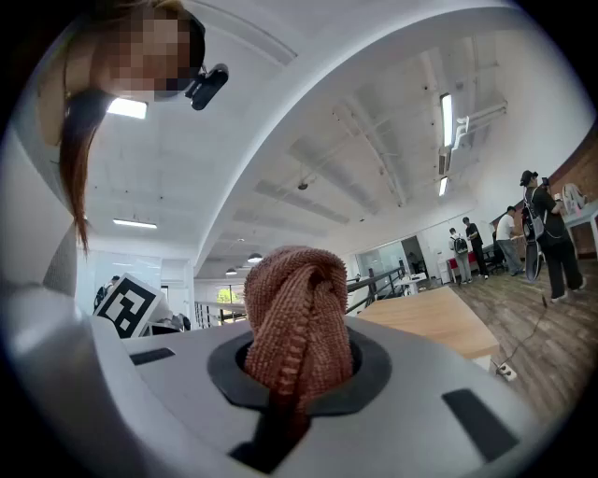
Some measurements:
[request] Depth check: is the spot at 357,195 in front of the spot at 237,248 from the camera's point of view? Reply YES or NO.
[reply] YES
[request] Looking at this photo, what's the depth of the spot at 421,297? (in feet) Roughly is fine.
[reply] 3
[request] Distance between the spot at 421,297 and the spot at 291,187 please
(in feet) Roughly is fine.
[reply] 12
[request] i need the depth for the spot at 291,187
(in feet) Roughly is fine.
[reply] 13
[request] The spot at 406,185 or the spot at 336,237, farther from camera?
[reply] spot at 336,237
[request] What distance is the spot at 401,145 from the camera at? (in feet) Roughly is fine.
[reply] 8
